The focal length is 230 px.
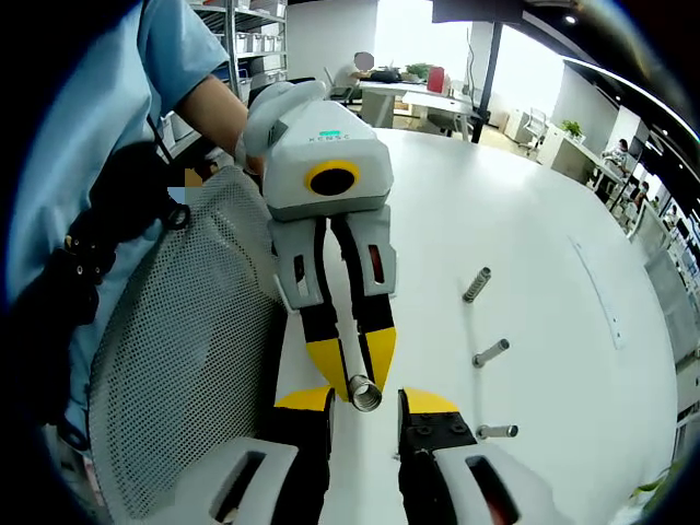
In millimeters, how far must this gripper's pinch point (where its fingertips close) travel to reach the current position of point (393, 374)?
109

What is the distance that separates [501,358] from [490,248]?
0.183 m

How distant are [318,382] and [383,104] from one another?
246.7cm

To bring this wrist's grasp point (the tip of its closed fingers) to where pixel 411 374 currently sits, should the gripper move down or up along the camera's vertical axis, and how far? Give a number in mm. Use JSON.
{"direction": "down", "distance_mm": 39}

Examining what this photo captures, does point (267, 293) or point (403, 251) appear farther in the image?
point (403, 251)

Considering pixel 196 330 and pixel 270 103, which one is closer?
pixel 270 103

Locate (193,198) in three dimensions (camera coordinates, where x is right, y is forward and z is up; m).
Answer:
(-0.176, 0.187, 0.084)

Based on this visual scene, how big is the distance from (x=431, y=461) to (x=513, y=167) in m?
0.798

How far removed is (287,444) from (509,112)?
4968mm

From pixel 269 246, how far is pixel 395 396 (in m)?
0.235

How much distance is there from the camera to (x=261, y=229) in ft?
0.899

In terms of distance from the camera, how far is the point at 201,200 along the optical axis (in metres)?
0.197

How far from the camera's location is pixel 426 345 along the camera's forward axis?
0.796 feet

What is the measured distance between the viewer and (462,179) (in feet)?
1.510

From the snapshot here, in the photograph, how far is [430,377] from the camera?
0.221 meters

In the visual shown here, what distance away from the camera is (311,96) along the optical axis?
0.318 ft

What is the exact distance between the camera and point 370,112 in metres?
2.045

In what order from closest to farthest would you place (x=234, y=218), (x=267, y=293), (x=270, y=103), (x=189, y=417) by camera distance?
(x=270, y=103), (x=189, y=417), (x=234, y=218), (x=267, y=293)

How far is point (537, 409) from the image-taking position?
186mm

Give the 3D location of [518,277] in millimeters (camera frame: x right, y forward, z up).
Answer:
(249, 303, 2)

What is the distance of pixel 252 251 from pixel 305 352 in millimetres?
138

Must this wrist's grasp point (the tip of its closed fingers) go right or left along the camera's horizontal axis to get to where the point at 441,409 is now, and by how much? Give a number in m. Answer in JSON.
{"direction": "right", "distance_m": 0.030}

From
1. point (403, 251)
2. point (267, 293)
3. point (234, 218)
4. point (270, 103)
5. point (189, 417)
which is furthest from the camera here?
point (403, 251)

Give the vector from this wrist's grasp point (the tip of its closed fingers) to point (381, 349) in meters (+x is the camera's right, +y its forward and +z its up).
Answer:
(0.010, 0.018, 0.016)

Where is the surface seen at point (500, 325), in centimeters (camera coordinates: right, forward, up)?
(18.1, 25.6, -6.1)

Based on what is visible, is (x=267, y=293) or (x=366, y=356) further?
(x=267, y=293)

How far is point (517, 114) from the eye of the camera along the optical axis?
2.532m
